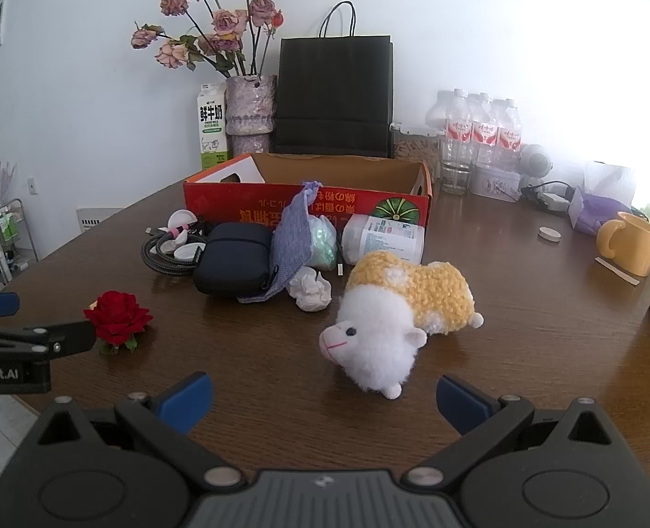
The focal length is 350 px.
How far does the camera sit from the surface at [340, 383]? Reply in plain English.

Maybe 9.1 inches.

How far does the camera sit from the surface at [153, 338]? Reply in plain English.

Maybe 10.6 inches.

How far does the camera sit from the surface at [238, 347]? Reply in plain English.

Maybe 10.4 inches.

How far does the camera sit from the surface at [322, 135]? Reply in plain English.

Maybe 29.1 inches.

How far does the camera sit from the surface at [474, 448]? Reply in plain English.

Maybe 2.4 inches.

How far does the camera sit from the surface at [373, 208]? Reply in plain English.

Maybe 15.9 inches.

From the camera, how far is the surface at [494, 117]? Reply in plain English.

About 27.1 inches from the camera.

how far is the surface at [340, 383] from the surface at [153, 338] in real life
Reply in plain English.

6.5 inches

